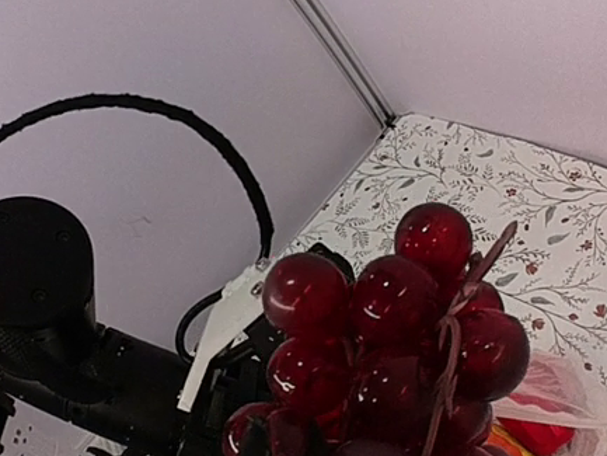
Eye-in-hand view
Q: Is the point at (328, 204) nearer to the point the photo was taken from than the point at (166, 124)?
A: No
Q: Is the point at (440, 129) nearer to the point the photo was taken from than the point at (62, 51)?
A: No
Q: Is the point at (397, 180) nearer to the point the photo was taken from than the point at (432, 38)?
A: No
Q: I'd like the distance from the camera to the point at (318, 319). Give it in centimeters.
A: Close to 10.1 cm.
